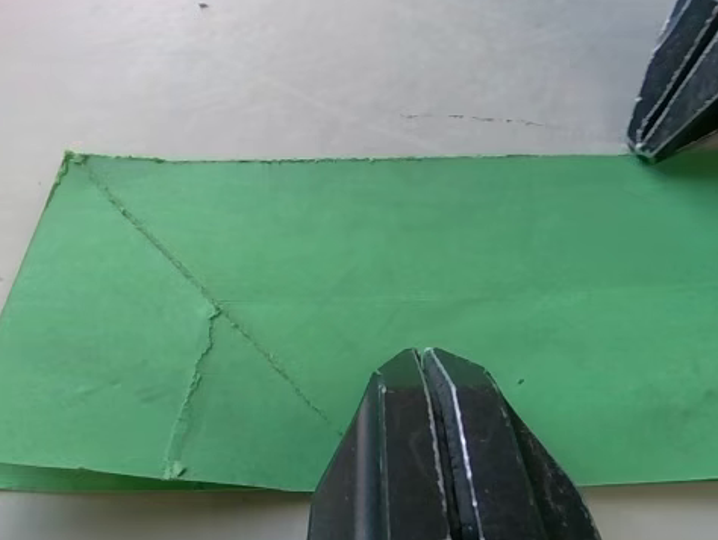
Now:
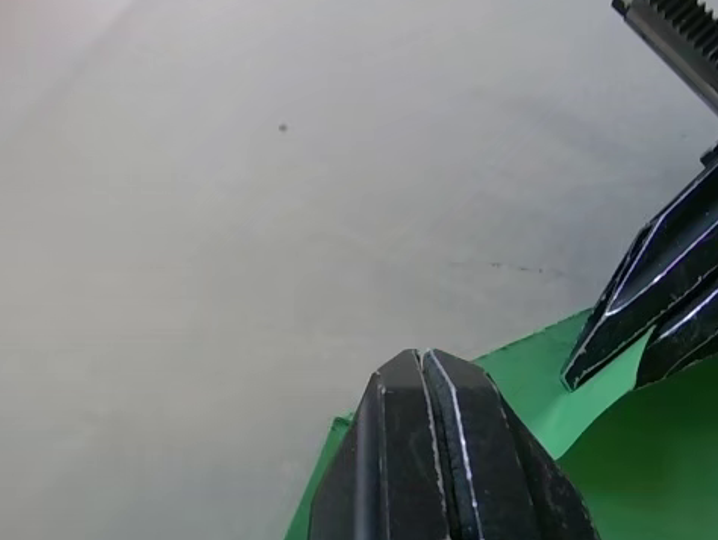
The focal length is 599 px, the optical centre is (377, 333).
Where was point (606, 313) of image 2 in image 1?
moved
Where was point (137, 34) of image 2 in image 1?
out of view
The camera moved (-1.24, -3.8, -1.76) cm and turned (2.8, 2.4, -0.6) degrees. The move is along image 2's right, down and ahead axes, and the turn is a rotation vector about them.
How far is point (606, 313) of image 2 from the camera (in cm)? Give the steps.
Match in image 1: it moved, so can't triangulate
Depth ~ 12.1 cm
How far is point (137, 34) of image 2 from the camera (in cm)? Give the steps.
Match in image 1: out of view, so can't triangulate
Depth ~ 20.6 cm
